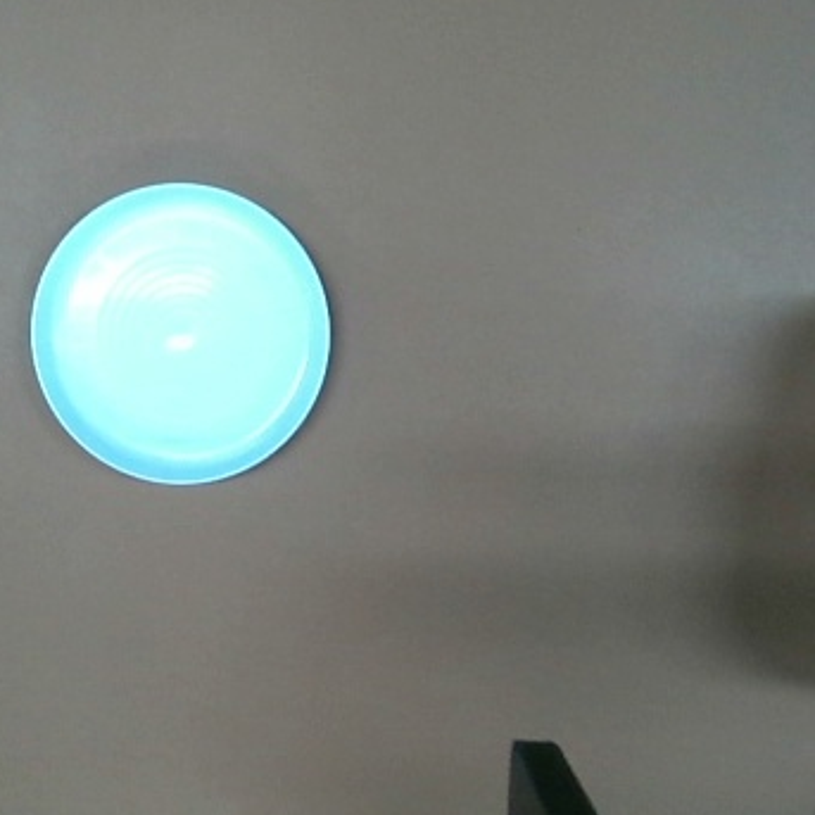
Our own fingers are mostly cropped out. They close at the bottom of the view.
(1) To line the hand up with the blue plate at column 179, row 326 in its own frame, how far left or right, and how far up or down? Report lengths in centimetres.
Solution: Left: 6.4 centimetres, up: 10.0 centimetres.
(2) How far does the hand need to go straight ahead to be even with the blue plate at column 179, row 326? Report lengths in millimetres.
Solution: 428 millimetres.
